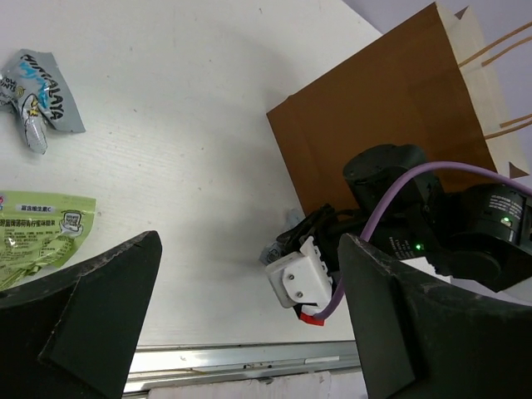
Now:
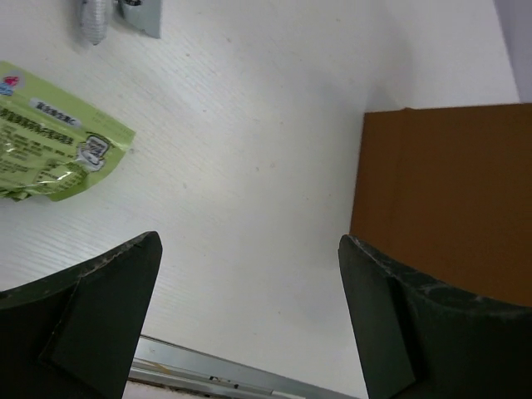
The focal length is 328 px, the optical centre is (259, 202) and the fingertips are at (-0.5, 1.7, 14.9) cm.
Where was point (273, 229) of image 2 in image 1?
[235, 227]
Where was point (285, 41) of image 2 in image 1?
[177, 93]
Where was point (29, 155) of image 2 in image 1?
[29, 242]
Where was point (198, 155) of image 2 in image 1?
[149, 197]
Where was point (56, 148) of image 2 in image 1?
[45, 230]
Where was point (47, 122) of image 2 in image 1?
[32, 216]
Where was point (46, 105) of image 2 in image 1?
[27, 206]
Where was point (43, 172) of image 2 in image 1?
[43, 248]
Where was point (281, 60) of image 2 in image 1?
[180, 106]
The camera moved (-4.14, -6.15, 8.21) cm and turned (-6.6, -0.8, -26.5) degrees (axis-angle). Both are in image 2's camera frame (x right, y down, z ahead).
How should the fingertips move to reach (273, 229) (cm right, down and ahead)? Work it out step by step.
Same point in image 1: (235, 227)
Lens distortion: small
Corrected for the turn = (235, 227) rotated by (6.6, 0.8, 26.5) degrees = (239, 178)
Shift in y = 178 - 229 = -51 px
Pixels from centre = 178 - 202 = -24 px
Depth = (focal length * move down - pixels from centre * move ahead) / shift = (328 * (-6.15) - (-24) * 8.21) / (-51) = (-2017.2 - (-197.04)) / (-51) = -1820.16 / (-51) = 35.7 cm
Right of the camera = (x - centre x) * depth / focal length = (273 - 259) * 35.7 / 328 = 1.5 cm
Down from the camera = (y - centre y) * depth / focal length = (229 - 202) * 35.7 / 328 = 2.9 cm
Offset = (right, down, depth) - fingertips = (1.5, 2.9, 35.7) - (-0.5, 1.7, 14.9) = (2.0, 1.2, 20.8) cm
Between the fingers? no
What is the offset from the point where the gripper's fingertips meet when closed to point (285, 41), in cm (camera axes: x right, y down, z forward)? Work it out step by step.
Same point in image 1: (177, 93)
Lens distortion: small
Corrected for the turn = (177, 93) rotated by (6.6, 0.8, 26.5) degrees = (246, 25)
Shift in x = 246 - 285 = -39 px
Pixels from centre = 246 - 259 = -13 px
Depth = (focal length * move right - pixels from centre * move ahead) / shift = (328 * (-4.14) - (-13) * 8.21) / (-39) = (-1357.92 - (-106.73)) / (-39) = -1251.19 / (-39) = 32.1 cm
Right of the camera ≈ 2.6 cm
Down from the camera ≈ -15.9 cm
Offset = (right, down, depth) - fingertips = (2.6, -15.9, 32.1) - (-0.5, 1.7, 14.9) = (3.1, -17.6, 17.2) cm
Between the fingers? no
